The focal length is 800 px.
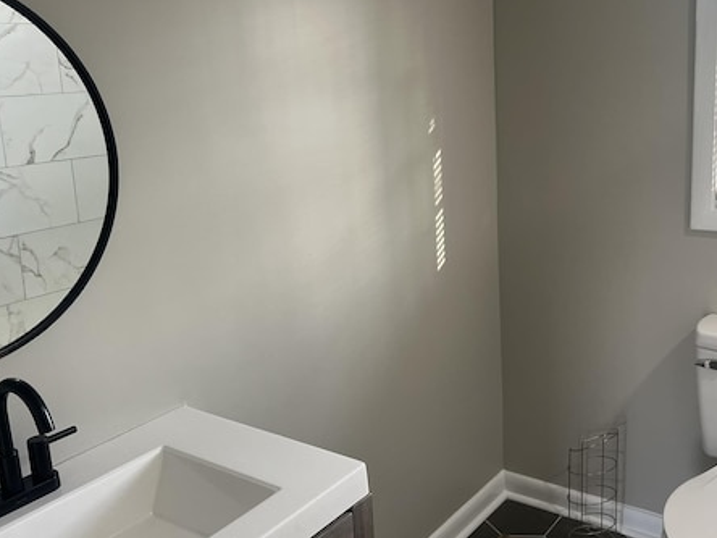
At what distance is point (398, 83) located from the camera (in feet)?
7.72

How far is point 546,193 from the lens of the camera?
2724 mm

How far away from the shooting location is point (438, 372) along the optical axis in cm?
268

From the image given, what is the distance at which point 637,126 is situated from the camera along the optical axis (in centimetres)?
248

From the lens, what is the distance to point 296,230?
81.6 inches

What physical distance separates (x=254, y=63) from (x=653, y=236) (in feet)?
4.57

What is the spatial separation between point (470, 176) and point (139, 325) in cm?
137

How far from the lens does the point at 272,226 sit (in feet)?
6.58

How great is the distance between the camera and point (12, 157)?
1487mm

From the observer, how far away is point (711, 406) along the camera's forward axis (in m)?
2.34

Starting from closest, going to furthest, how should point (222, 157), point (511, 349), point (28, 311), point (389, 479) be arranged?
1. point (28, 311)
2. point (222, 157)
3. point (389, 479)
4. point (511, 349)

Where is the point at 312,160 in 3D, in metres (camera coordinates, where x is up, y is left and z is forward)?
(0.28, 0.12, 2.09)

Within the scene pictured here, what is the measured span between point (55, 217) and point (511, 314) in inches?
71.0

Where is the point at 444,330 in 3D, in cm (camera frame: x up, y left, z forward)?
(-20, -29, 269)

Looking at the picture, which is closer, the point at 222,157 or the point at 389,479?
the point at 222,157

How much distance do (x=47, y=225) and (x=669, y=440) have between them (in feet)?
6.77

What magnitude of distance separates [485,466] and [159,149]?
1840 millimetres

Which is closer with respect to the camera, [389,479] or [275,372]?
[275,372]

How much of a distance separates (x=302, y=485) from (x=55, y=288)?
0.60 metres

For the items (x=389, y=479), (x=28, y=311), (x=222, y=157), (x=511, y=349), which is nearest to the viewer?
(x=28, y=311)

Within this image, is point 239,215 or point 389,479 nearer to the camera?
point 239,215

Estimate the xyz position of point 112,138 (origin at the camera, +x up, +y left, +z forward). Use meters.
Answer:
(0.26, 0.49, 1.62)

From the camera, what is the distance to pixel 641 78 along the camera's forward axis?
243 centimetres
